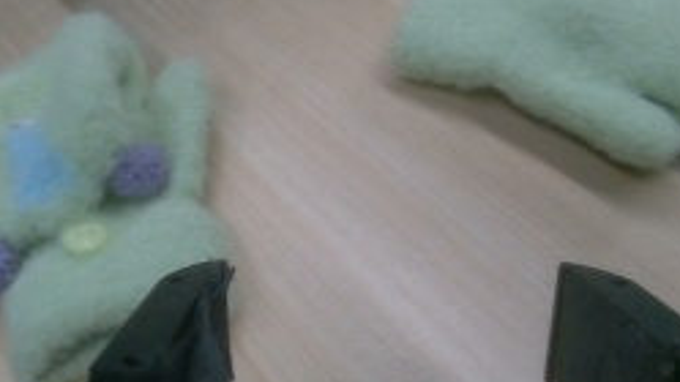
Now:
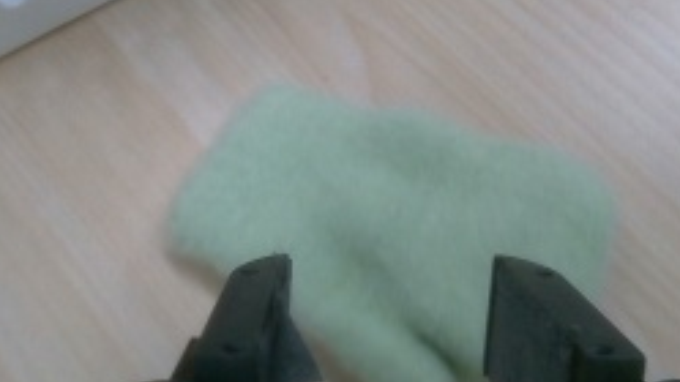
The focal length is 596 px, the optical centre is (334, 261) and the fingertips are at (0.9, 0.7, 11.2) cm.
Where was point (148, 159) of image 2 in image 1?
[358, 23]
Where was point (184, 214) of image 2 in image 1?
[408, 30]
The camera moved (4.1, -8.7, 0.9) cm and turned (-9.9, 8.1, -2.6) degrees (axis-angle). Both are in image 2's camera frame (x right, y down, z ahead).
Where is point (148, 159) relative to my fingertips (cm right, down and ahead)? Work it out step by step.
Same point in image 1: (358, 23)
Lens distortion: small
Without the rotation = (358, 23) rotated by (9.9, -8.1, 2.6) degrees = (286, -108)
Shift in y = -108 - 159 = -267 px
Pixels from centre = -108 - 261 = -369 px
Depth = (focal length · move down - pixels from centre · move ahead) / shift = (596 · (-8.7) - (-369) · 0.9) / (-267) = (-5185.2 - (-332.1)) / (-267) = -4853.1 / (-267) = 18.2 cm
Right of the camera = (x - centre x) · depth / focal length = (148 - 334) · 18.2 / 596 = -5.7 cm
Down from the camera = (y - centre y) · depth / focal length = (159 - 261) · 18.2 / 596 = -3.1 cm
Offset = (right, down, depth) - fingertips = (-5.7, -3.1, 18.2) - (0.9, 0.7, 11.2) = (-6.6, -3.8, 7.0) cm
Would the fingertips close on that exact spot? no
